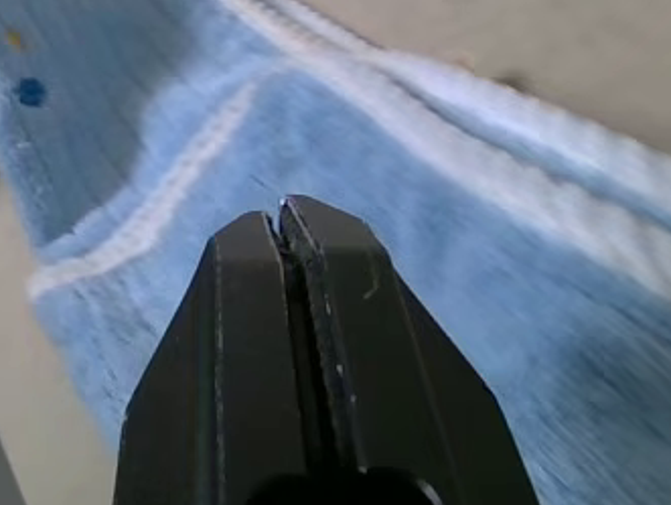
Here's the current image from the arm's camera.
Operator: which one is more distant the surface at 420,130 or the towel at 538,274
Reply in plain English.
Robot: Looks like the surface at 420,130.
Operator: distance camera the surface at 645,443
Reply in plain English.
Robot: About 5.0 in from the camera.
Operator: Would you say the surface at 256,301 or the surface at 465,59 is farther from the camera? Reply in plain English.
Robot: The surface at 465,59, it's more distant.
